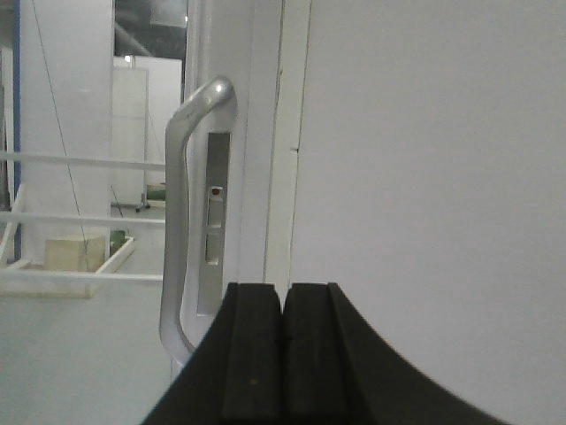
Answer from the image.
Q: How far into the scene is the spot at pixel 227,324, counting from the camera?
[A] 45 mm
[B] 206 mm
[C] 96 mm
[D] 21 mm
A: [C]
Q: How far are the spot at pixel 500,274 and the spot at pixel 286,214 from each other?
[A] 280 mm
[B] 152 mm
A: [A]
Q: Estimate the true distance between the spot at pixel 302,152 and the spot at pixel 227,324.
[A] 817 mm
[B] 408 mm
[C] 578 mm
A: [B]
